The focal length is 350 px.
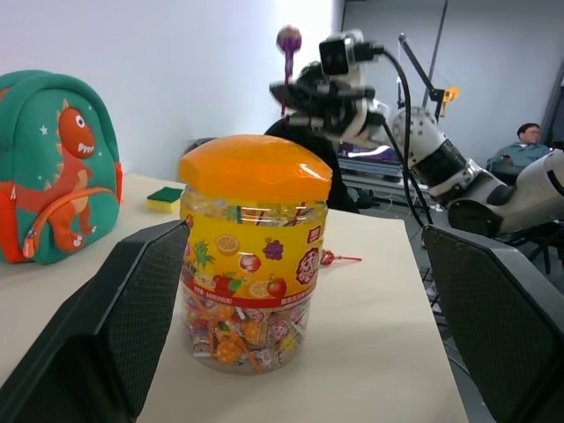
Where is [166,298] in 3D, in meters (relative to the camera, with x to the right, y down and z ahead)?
(-0.027, 0.020, 0.083)

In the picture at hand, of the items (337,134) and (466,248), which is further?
(337,134)

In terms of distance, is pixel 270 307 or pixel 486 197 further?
pixel 486 197

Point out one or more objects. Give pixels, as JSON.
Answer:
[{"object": "seated person", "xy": [526, 146]}]

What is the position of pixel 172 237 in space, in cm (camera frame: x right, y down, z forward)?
(-2.7, 0.6, 8.7)

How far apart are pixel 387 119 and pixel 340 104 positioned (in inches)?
3.02

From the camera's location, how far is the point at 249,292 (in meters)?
0.282

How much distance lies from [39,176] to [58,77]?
13.4 cm

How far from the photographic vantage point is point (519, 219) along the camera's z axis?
380 mm

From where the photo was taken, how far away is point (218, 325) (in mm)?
300

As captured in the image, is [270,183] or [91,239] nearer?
[270,183]

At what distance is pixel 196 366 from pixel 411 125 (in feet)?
1.140

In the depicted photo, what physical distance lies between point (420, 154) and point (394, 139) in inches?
1.48

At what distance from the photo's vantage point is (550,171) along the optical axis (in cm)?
34.8

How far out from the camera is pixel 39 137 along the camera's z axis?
43.5 centimetres

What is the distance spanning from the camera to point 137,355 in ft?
0.220

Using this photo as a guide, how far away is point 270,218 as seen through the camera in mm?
264

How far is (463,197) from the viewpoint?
41.5 centimetres
